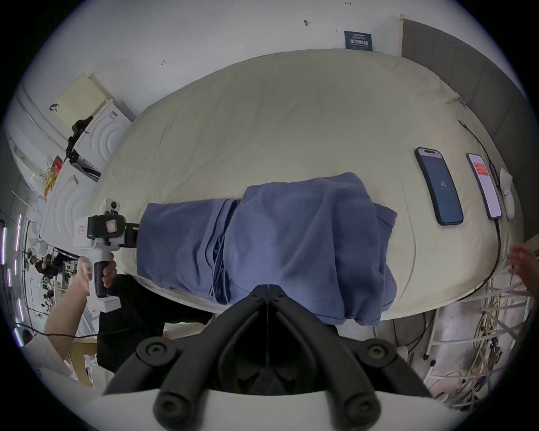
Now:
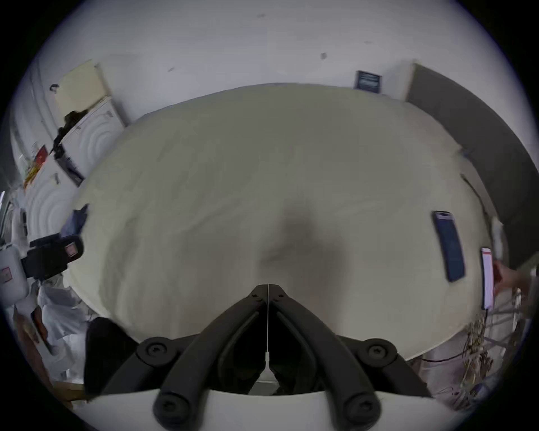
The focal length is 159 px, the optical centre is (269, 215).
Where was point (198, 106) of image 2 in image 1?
[194, 89]
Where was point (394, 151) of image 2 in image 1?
[372, 96]
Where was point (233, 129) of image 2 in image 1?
[220, 102]
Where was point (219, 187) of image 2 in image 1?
[206, 149]
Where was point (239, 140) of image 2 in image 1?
[224, 110]
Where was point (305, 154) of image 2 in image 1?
[276, 110]
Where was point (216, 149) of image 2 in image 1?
[205, 121]
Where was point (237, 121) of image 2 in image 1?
[224, 95]
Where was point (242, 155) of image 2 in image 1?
[225, 121]
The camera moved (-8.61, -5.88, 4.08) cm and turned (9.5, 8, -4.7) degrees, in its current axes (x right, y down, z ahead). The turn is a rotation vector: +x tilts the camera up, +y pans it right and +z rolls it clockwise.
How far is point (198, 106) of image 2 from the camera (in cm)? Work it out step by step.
In image 1: (194, 89)
Lens distortion: too large to triangulate
Depth by eye ≈ 59.7 cm
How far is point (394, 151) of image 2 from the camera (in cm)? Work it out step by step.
In image 1: (372, 96)
Lens distortion: too large to triangulate
Depth by eye ≈ 30.2 cm
